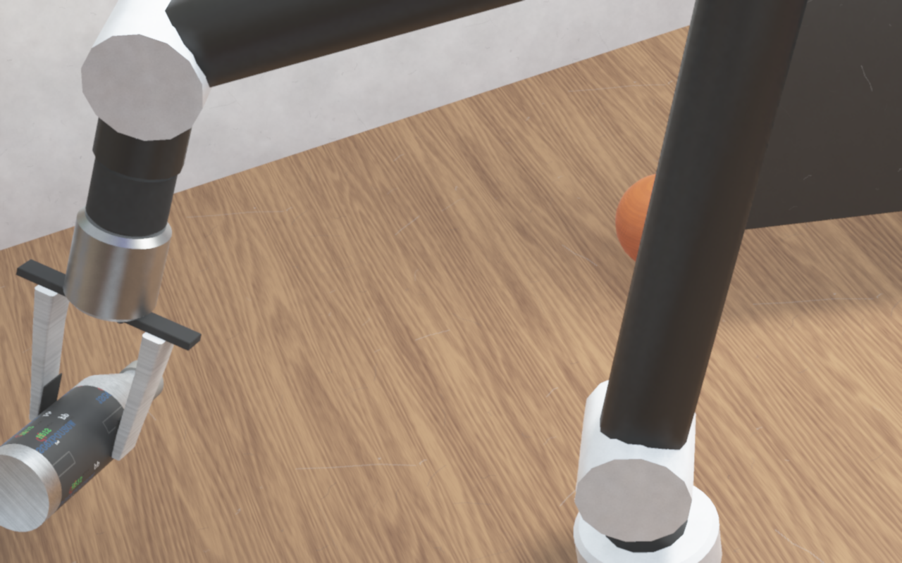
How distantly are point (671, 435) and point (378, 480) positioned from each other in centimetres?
28.2

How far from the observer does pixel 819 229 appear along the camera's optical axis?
1.442 meters

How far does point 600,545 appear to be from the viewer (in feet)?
3.792

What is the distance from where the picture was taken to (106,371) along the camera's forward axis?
4.743 ft

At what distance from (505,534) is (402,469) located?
0.107 metres

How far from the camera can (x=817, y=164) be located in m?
1.251

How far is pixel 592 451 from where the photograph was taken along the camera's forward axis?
3.610 ft

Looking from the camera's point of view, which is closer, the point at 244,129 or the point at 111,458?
the point at 111,458

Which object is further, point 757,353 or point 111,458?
point 757,353

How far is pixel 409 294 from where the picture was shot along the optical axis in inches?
57.56

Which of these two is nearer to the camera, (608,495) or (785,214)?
(608,495)

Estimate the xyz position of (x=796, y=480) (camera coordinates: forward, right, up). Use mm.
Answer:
(1223, 236, -136)

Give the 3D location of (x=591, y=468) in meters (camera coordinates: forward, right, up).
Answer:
(1.088, 0.085, -0.114)

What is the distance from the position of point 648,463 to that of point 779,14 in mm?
307

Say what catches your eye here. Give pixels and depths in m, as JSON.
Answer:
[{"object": "bottle", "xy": [61, 449], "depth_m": 1.123}]

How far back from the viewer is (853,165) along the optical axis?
1.251m

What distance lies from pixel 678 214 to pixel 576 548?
0.942ft

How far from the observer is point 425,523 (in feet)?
4.093
